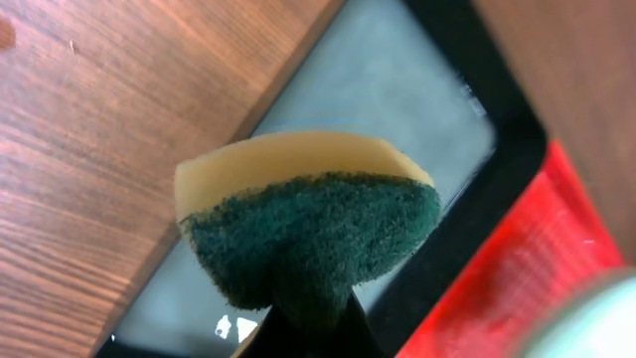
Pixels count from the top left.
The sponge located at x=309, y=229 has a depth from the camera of 7.1 cm.
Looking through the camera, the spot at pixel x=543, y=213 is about 32.2 cm away.
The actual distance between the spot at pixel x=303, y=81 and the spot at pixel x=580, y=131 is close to 28.9 cm.
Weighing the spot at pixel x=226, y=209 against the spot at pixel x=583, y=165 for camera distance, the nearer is the spot at pixel x=226, y=209.
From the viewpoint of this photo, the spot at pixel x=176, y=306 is 19.3 cm away.
